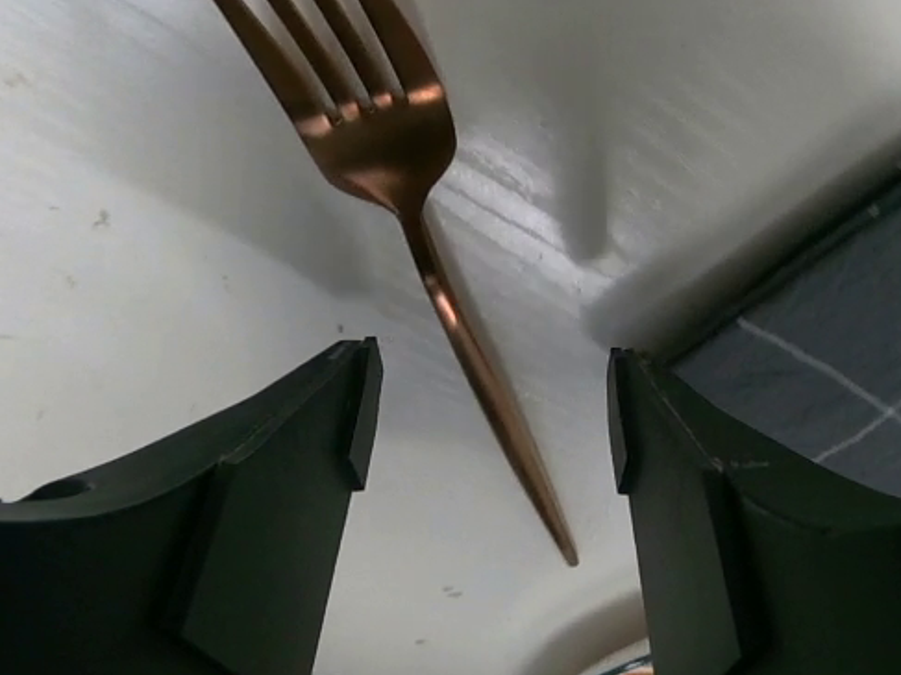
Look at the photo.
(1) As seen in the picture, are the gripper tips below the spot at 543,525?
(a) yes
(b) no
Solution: (b) no
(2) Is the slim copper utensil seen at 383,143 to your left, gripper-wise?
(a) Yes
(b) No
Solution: (a) Yes
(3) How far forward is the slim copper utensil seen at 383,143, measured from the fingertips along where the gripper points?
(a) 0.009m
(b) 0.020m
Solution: (b) 0.020m
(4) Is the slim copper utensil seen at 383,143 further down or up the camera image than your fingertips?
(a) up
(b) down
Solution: (a) up
